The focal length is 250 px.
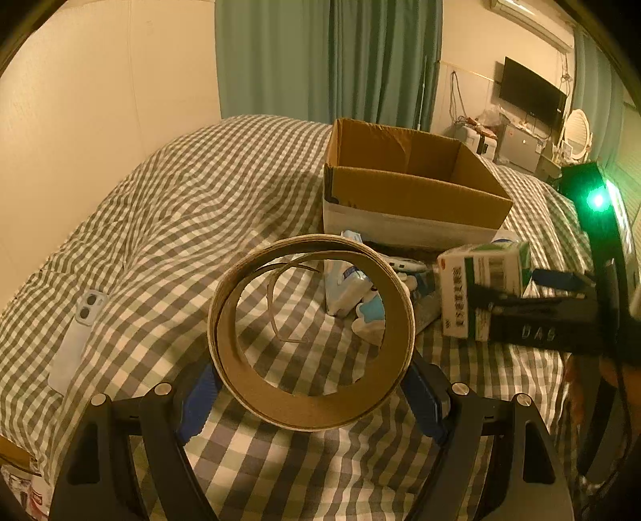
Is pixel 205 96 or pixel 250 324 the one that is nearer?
pixel 250 324

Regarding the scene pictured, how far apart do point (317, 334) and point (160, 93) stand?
0.630 m

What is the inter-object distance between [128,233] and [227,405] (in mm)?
341

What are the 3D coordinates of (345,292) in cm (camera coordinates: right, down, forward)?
(2.9, 1.5, 20.2)

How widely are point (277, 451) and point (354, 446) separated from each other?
0.051 metres

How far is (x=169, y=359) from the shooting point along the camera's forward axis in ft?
0.374

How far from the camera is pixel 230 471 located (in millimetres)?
79

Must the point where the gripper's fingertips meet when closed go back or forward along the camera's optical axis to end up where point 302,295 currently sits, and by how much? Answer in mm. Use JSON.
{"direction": "forward", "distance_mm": 91}

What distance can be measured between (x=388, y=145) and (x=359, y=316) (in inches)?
11.26

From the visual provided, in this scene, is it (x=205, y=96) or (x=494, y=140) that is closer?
(x=205, y=96)

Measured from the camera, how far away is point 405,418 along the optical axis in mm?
145

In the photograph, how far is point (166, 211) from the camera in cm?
27.9

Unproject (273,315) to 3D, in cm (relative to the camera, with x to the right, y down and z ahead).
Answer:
(-2.8, 3.0, 18.0)

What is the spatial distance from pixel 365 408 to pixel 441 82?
92.07 inches

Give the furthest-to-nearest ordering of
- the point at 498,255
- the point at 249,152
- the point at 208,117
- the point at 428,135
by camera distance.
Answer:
the point at 208,117, the point at 249,152, the point at 428,135, the point at 498,255

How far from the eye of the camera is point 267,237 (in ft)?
0.892

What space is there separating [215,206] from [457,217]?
31.1cm

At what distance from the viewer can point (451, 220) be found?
22.6 centimetres

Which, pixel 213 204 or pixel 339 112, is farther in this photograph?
pixel 339 112

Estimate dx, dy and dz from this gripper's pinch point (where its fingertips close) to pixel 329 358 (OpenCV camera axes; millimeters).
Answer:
(13, 25, 37)

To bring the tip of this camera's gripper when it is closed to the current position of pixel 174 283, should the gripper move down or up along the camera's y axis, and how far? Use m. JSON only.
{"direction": "up", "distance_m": 0.028}

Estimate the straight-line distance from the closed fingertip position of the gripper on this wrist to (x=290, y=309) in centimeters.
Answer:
6.4

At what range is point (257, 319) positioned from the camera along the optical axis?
167mm

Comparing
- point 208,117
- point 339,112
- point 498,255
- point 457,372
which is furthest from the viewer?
point 339,112

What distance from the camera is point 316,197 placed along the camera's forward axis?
13.80 inches

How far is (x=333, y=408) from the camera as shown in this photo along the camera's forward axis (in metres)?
0.098

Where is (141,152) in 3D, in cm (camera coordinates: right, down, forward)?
(-38.3, -27.4, 40.8)
